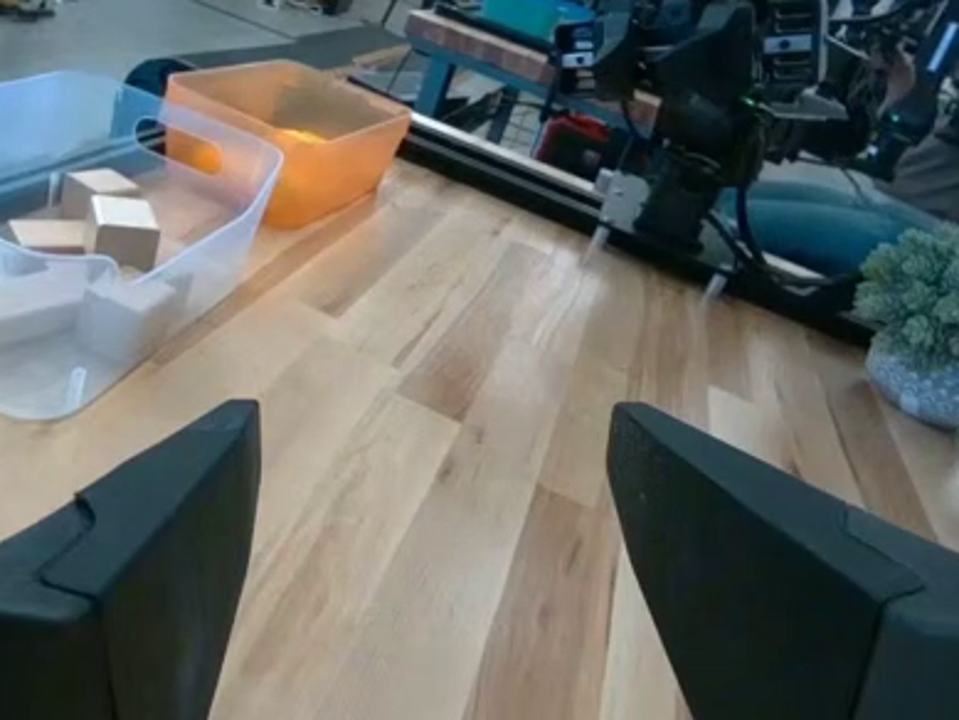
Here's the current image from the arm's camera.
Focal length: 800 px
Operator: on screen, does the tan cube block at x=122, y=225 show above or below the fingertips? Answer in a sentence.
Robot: In the image, the tan cube block at x=122, y=225 is above the fingertips.
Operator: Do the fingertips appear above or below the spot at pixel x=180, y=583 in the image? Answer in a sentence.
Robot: The fingertips appear above the spot at pixel x=180, y=583 in the image.
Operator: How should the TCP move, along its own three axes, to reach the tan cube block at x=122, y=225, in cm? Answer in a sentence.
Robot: In the gripper frame, the offset from the fingertips to the tan cube block at x=122, y=225 is 13.1 centimeters to the left, 3.8 centimeters down and 26.7 centimeters forward.
